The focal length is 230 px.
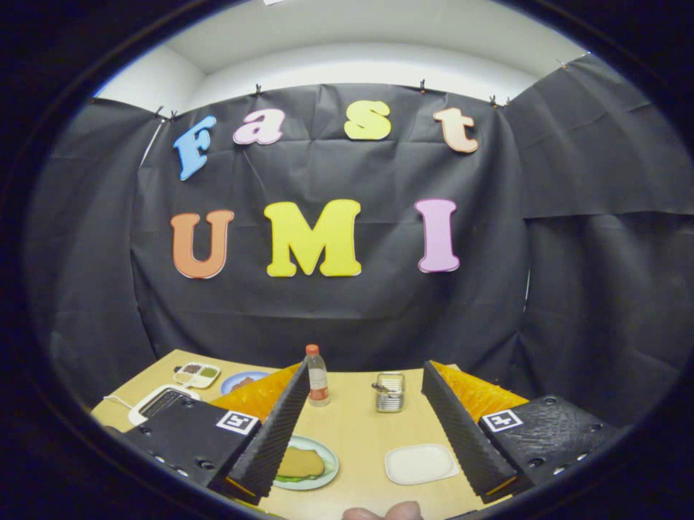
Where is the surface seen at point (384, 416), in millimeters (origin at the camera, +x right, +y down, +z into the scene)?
(87, 479, 478)

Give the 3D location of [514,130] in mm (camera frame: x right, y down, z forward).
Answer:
(774, -729, 711)

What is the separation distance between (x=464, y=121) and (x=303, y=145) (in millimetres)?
739

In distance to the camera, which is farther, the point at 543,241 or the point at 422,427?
the point at 543,241

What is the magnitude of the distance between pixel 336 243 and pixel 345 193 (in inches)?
8.51

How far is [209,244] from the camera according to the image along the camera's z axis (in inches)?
33.41

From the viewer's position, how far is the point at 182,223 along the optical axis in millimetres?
831

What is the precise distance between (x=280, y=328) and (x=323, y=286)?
265 mm

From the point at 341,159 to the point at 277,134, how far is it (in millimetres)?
321

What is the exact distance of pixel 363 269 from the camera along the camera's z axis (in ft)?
2.84

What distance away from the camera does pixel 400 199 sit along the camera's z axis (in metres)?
0.84

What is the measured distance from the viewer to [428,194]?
0.83 meters

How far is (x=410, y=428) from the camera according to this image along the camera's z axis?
0.41m

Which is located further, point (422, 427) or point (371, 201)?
point (371, 201)

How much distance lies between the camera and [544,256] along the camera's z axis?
68.0cm

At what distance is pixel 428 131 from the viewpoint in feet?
2.66

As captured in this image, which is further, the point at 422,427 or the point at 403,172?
the point at 403,172

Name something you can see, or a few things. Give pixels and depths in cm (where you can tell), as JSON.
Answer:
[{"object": "blue plate", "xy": [245, 380]}, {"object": "white divided tray", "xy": [197, 374], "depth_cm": 58.9}, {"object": "counter", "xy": [361, 433], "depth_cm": 40.8}]
